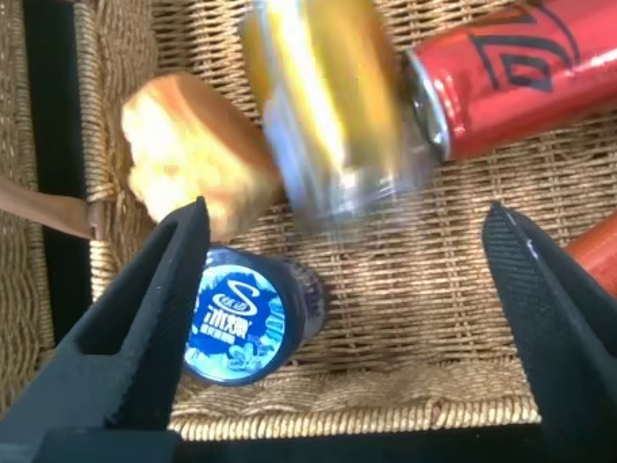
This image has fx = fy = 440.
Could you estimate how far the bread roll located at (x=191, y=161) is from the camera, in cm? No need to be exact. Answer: 17 centimeters
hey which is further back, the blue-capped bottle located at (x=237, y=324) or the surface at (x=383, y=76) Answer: the surface at (x=383, y=76)
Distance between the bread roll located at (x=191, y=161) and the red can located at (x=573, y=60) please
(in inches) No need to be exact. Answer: 6 inches
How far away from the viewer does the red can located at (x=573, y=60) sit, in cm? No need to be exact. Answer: 17 centimeters
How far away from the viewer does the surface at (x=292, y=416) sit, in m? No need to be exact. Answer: 0.17 meters
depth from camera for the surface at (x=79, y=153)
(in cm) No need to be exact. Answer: 27 centimeters
